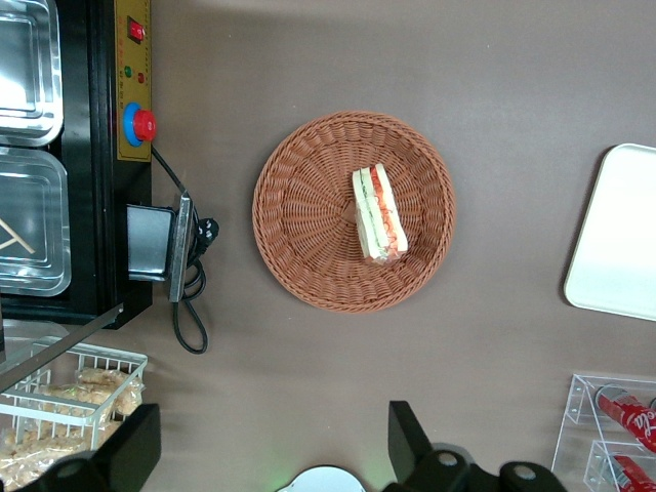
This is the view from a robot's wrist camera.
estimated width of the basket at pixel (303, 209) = 29.0 cm
